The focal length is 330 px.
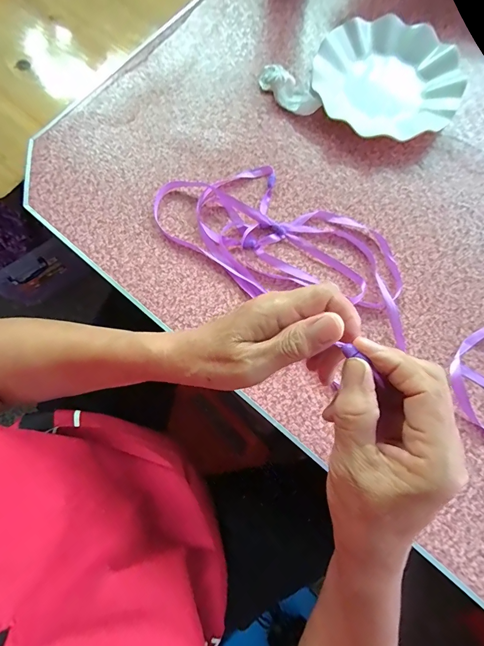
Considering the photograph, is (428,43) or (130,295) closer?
(130,295)

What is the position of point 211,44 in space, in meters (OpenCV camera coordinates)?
(-0.041, -0.379, 0.447)

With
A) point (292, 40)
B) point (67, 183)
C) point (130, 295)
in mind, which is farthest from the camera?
point (292, 40)

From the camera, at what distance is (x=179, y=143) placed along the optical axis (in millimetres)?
414

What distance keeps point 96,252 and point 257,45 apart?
359 millimetres

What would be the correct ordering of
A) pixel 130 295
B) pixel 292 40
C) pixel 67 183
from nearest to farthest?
1. pixel 130 295
2. pixel 67 183
3. pixel 292 40

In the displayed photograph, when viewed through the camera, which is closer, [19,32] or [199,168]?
[199,168]

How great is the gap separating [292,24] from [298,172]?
23.5cm

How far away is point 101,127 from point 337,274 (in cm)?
34.9

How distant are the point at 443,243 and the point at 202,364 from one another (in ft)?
1.066

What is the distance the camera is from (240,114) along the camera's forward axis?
0.422 metres

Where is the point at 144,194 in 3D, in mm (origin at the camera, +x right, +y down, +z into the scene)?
(-118, -155, 397)

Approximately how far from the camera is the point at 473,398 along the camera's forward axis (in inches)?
13.24

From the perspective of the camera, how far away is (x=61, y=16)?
1.605ft

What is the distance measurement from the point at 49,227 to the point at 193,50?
12.17 inches

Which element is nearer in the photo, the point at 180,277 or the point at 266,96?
the point at 180,277

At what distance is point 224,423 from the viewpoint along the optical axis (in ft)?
3.045

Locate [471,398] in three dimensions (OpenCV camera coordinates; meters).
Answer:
(0.236, 0.078, 0.337)

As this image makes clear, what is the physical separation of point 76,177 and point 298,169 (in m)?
0.273

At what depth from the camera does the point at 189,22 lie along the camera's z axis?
1.483ft

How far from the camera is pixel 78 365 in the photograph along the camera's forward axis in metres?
0.272

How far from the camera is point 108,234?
0.387 m

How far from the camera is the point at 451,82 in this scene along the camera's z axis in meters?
0.399
